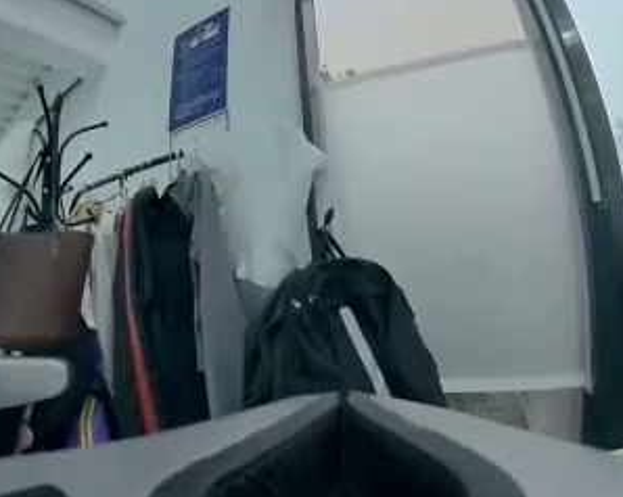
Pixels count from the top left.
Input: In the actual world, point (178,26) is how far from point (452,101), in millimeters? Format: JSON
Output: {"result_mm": 1171}
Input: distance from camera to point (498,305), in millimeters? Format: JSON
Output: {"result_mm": 936}
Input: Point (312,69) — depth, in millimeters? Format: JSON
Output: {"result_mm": 1197}
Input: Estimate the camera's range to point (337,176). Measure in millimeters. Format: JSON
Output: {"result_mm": 1207}
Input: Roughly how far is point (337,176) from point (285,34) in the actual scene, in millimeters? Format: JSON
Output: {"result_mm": 616}
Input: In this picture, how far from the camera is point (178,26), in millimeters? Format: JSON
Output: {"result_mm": 1142}
